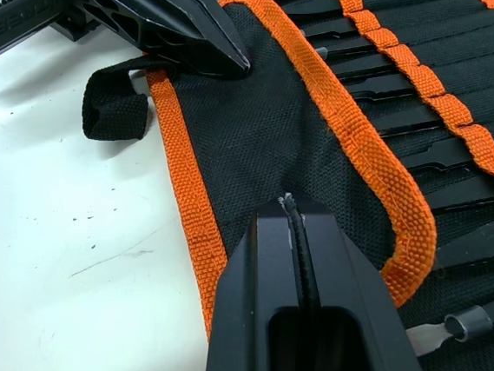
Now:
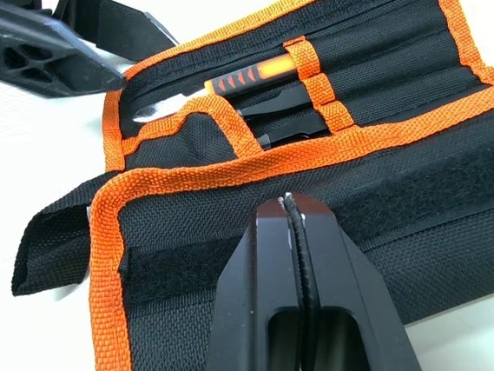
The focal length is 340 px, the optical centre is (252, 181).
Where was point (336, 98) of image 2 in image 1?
[364, 8]
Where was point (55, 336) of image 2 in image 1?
[99, 146]
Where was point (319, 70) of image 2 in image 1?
out of view
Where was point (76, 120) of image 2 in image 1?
out of view
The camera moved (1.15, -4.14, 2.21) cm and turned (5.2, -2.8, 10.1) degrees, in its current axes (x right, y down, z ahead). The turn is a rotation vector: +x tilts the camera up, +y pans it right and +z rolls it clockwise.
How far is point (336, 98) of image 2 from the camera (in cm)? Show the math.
Same point in image 1: (364, 8)
Lens distortion: small
Without the rotation = (364, 8) rotated by (-5.2, 2.8, -10.1) degrees = (349, 25)
Shift in y = 25 − 98 = -73 px
Pixels from centre = 25 − 181 = -156 px
Depth = (focal length × move down − pixels from centre × move ahead) / shift = (340 × (-4.14) − (-156) × 2.21) / (-73) = (-1407.6 − (-344.76)) / (-73) = -1062.84 / (-73) = 14.6 cm
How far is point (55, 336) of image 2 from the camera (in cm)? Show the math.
Same point in image 1: (99, 146)
Lens distortion: small
Without the rotation = (99, 146) rotated by (-5.2, 2.8, -10.1) degrees = (118, 203)
Shift in y = 203 − 336 = -133 px
Pixels from centre = 203 − 181 = 22 px
Depth = (focal length × move down − pixels from centre × move ahead) / shift = (340 × (-4.14) − 22 × 2.21) / (-133) = (-1407.6 − 48.62) / (-133) = -1456.22 / (-133) = 10.9 cm
